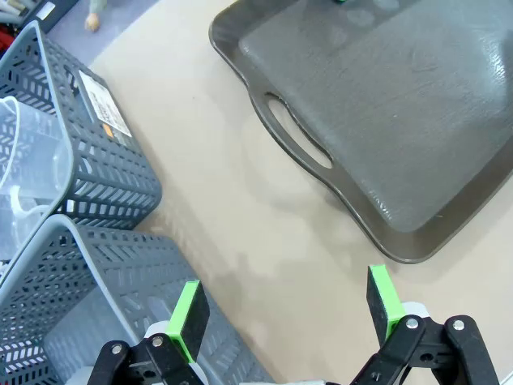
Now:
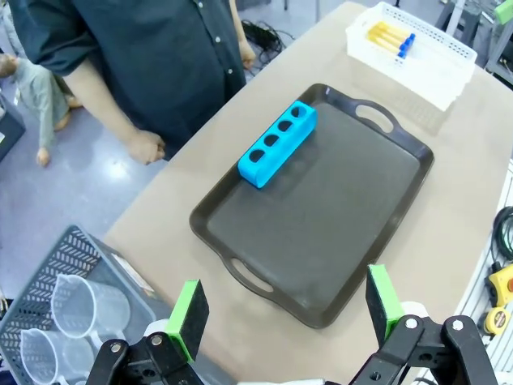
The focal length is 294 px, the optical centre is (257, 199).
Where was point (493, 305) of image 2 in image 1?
out of view
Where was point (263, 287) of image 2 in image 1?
[317, 157]
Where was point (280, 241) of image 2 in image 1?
[360, 85]
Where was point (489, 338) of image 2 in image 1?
out of view
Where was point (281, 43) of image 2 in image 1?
out of view
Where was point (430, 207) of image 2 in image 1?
out of view
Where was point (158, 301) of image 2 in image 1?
[126, 149]
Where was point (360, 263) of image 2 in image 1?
[486, 164]
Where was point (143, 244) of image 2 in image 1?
[139, 68]
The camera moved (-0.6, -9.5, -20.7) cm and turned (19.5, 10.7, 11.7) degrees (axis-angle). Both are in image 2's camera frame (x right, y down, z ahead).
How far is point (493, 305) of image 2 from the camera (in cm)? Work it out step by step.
Same point in image 1: out of view, so can't triangulate
Depth ≈ 49.0 cm
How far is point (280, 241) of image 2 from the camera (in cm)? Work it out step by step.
Same point in image 1: (360, 85)
Lens distortion: too large to triangulate
Depth ≈ 48.0 cm
